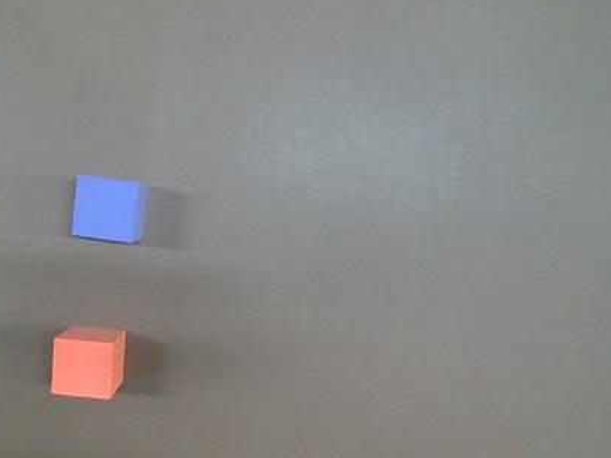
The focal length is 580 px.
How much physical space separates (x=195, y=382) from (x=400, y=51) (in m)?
0.423

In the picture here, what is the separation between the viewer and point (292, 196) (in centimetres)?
63.5

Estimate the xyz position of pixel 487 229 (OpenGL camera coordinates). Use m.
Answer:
(0.197, -0.002, -0.654)

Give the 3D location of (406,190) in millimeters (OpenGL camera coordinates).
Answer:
(108, 40, -644)

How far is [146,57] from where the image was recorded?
0.613 m

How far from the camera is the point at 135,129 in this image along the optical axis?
2.021ft

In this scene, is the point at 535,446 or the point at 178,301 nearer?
the point at 178,301

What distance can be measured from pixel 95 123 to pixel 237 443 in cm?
39.1

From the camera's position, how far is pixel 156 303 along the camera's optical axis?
0.629 metres

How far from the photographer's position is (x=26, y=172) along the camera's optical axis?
1.998 ft

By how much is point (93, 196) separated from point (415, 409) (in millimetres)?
423

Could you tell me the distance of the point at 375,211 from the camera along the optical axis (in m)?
0.643

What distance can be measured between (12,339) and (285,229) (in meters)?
0.331

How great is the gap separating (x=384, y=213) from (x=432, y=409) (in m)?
0.231

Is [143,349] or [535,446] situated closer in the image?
[143,349]

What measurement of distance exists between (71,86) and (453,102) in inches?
16.00

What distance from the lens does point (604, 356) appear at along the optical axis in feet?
2.213

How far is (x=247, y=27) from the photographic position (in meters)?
0.620

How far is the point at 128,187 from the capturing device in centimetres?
56.0

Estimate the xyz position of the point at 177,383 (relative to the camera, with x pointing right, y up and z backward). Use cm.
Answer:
(-14.5, -17.6, -63.7)

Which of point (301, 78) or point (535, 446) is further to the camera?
point (535, 446)
